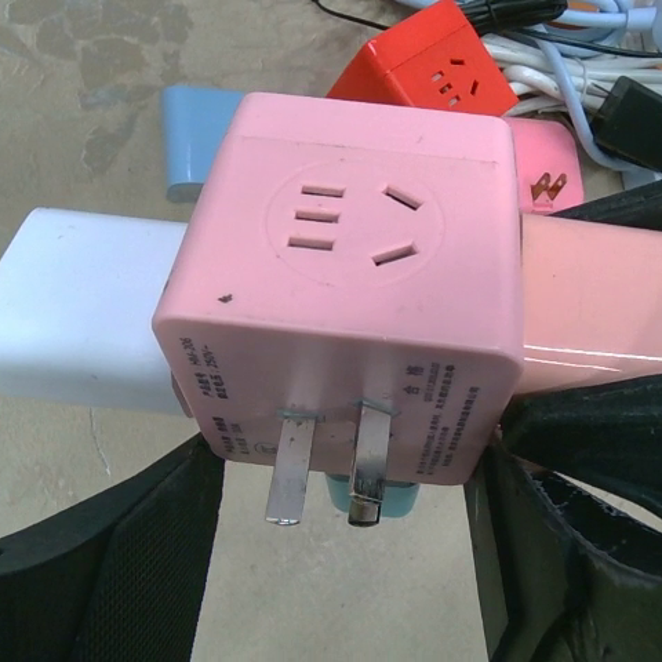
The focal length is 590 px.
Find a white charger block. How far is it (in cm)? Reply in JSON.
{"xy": [57, 344], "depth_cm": 10.4}
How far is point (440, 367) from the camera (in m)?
0.093
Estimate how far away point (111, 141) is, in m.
0.253
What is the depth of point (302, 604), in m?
0.265
